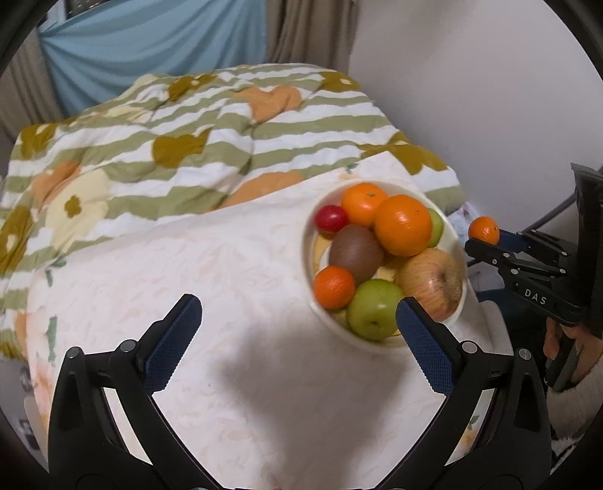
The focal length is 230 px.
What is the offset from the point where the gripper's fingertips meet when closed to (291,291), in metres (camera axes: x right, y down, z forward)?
(-0.009, 0.026, 0.096)

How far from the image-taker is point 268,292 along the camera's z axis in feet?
0.735

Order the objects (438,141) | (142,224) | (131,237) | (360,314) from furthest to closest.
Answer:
(438,141), (142,224), (131,237), (360,314)

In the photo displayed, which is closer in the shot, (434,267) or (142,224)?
(434,267)

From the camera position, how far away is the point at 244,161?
53.9 centimetres

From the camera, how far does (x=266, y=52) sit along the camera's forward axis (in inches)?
39.94

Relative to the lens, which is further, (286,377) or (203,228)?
(203,228)

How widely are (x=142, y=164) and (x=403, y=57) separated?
39.77 inches

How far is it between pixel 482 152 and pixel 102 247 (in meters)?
0.943

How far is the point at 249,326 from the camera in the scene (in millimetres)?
204

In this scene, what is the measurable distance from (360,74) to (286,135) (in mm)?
713

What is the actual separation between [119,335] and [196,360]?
0.099 meters

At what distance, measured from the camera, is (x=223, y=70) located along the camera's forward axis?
0.837m

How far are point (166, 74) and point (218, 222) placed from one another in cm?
127.0

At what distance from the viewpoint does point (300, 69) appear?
0.891m

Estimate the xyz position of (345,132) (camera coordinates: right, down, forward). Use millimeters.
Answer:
(139, -298, 652)

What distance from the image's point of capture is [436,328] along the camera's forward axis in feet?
0.249

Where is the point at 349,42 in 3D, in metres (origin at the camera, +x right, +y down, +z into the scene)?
(0.258, -0.993, 0.901)

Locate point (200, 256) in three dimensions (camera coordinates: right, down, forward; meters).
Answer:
(-0.109, 0.028, 0.236)

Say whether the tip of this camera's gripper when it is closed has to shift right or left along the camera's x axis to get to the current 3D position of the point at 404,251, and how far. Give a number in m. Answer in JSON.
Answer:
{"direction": "right", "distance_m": 0.092}

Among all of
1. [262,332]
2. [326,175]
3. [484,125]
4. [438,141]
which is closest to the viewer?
[262,332]

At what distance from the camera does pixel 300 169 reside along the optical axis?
1.678 ft

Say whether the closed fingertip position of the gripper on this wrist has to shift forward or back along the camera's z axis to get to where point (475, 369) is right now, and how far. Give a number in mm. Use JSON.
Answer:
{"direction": "back", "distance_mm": 81}

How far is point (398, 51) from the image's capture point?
0.677 metres

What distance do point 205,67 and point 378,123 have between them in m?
1.040

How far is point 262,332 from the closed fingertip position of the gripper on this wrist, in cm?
10.1
